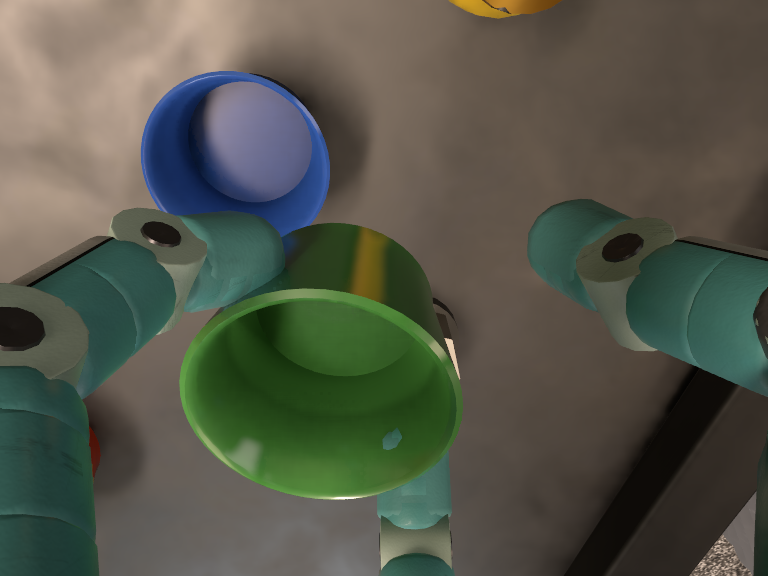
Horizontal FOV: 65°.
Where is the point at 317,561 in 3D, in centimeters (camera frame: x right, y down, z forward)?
(-4.9, 20.0, 44.4)

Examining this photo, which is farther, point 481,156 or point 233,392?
point 481,156

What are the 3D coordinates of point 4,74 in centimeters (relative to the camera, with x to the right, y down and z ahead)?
(-17.5, -9.8, 28.0)

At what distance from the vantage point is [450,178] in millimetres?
314

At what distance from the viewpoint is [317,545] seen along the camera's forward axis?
0.44 meters

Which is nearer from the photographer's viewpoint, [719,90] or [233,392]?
[233,392]

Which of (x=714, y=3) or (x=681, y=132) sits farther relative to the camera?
(x=681, y=132)

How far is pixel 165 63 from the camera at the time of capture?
28.2 cm

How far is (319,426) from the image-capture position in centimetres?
15.7

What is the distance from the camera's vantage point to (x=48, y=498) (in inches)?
2.34

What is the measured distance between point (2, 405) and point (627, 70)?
0.30 meters

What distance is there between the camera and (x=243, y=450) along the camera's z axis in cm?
14.2

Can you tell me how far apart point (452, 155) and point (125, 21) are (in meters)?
0.16

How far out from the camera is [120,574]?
1.444ft

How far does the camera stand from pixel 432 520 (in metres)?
0.14

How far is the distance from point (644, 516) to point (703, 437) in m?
0.07

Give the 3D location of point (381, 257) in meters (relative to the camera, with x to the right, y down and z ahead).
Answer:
(-0.001, -0.007, 0.137)

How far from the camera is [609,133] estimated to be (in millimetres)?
307

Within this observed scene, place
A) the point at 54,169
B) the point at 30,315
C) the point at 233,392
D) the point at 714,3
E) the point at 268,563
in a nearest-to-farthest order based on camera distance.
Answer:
the point at 30,315 → the point at 233,392 → the point at 714,3 → the point at 54,169 → the point at 268,563

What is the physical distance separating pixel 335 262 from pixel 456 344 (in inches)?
9.25

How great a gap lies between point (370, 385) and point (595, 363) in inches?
9.76

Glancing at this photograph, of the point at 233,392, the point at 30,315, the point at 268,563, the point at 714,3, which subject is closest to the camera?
the point at 30,315

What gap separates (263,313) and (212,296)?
1.94 inches
